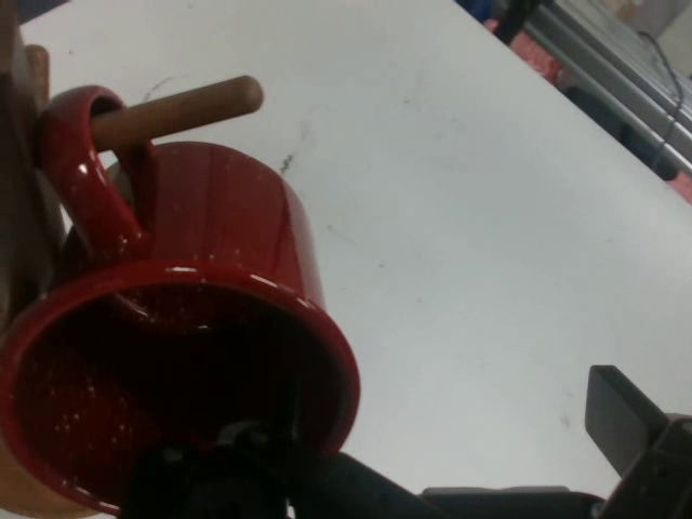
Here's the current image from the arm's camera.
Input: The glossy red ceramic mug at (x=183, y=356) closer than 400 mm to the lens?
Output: Yes
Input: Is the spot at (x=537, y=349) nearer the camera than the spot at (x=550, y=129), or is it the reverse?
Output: spot at (x=537, y=349)
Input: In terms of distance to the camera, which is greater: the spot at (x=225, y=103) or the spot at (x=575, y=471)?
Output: spot at (x=575, y=471)
